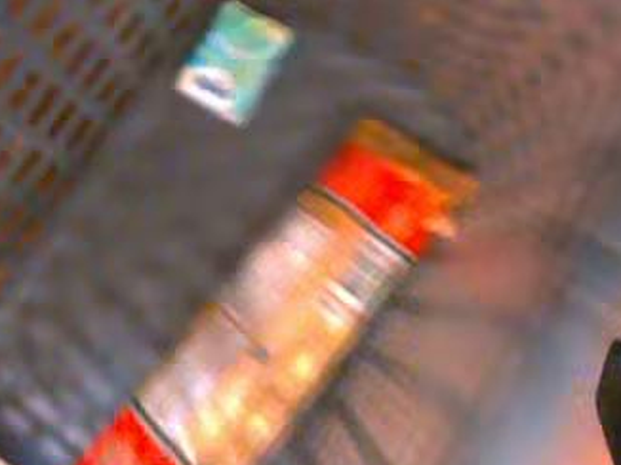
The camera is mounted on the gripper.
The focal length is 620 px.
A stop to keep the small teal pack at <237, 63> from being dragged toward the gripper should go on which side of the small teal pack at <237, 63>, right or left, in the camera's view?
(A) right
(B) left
A
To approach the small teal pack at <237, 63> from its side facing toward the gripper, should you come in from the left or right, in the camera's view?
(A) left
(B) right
B
